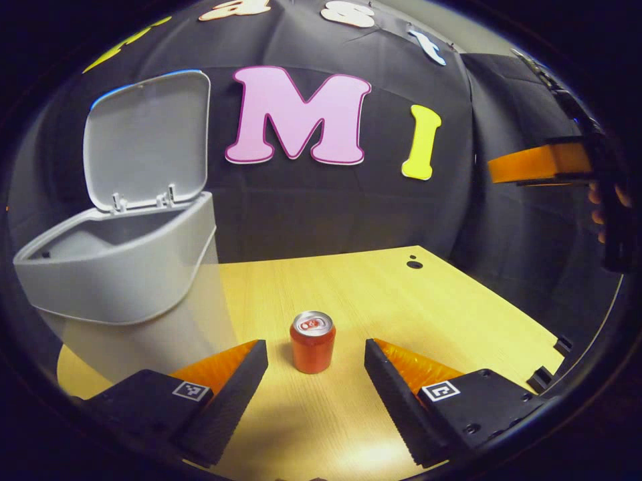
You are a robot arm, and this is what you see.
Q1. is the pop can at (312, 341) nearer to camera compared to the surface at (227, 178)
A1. Yes

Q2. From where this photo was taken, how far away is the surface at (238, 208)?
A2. Roughly 0.525 m

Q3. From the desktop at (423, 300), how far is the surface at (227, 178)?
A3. Roughly 0.614 m

